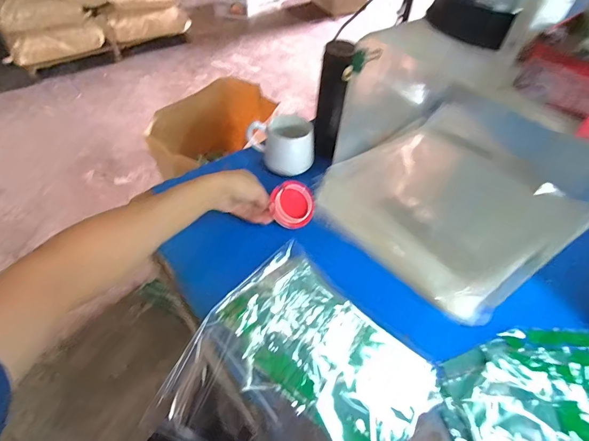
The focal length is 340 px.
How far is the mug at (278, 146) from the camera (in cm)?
65.6
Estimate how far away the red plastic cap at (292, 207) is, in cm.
60.5
